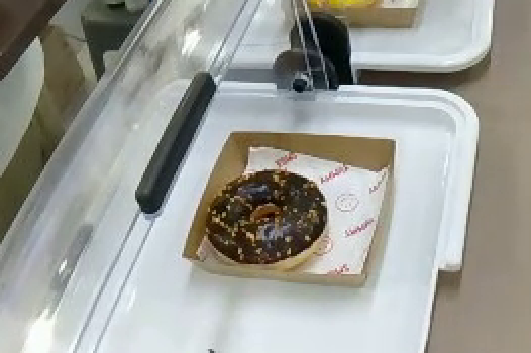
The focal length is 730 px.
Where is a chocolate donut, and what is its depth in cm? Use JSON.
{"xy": [267, 222], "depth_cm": 54.5}
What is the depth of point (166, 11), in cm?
52.5
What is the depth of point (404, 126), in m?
0.620
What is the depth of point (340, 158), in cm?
59.5
